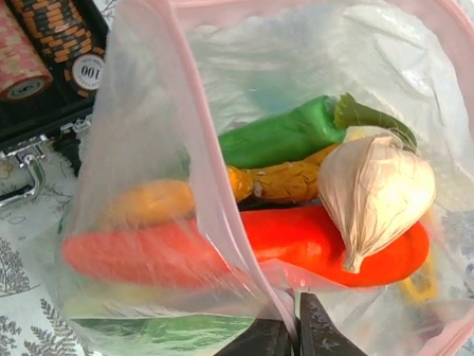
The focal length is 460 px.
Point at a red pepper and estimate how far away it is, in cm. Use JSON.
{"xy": [160, 255], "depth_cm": 14.9}
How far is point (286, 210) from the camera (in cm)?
17.6
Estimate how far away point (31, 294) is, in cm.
33.8
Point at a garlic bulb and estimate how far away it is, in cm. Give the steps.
Location: (376, 178)
Opposite edges: (331, 152), (401, 234)
Size in the image = √((401 - 331)² + (234 - 152)²) = 108 px
Physical size ≈ 4.1 cm
Depth = focal length × physical size / size in the image = 460 × 4.1 / 108 = 17.5 cm
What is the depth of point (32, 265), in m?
0.340
